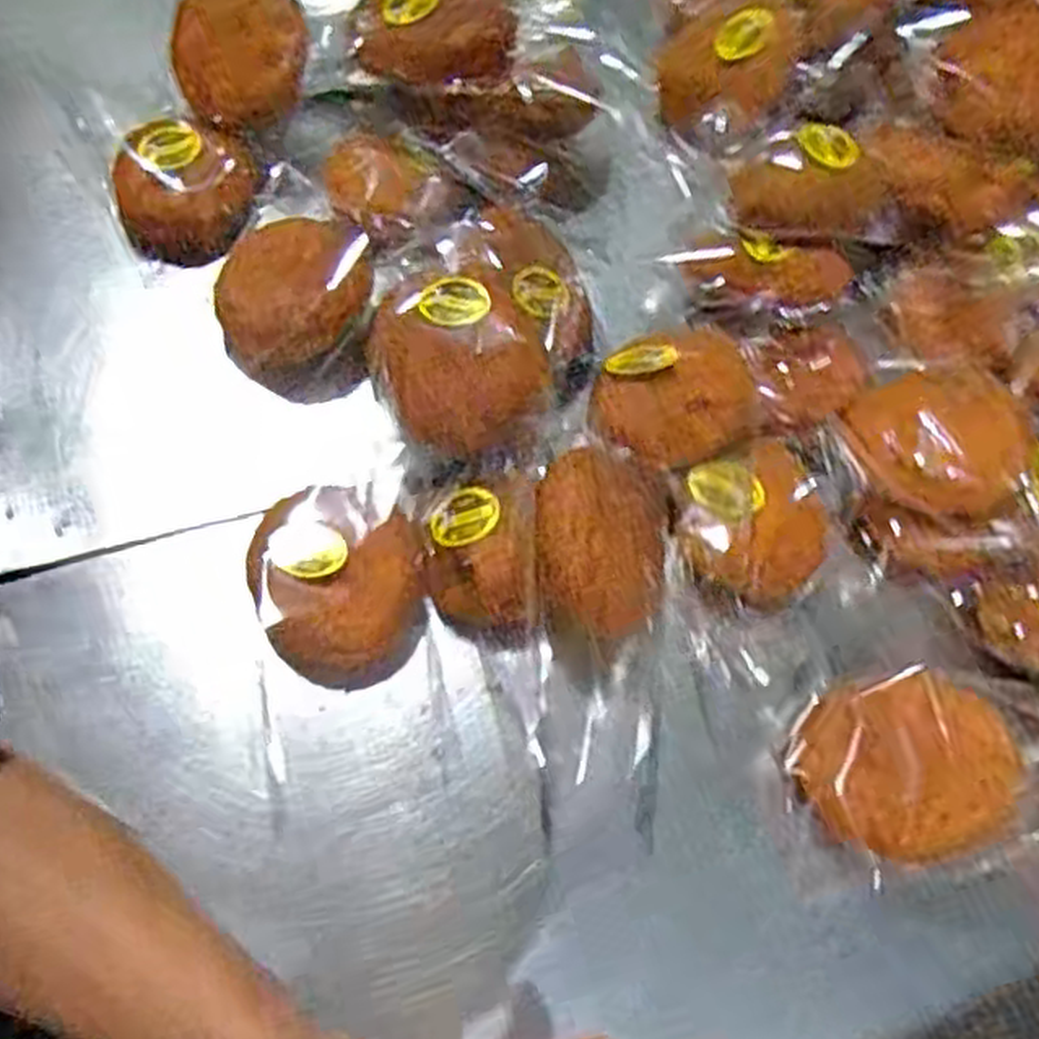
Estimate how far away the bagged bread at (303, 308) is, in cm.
57.4
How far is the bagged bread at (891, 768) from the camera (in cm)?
46.9
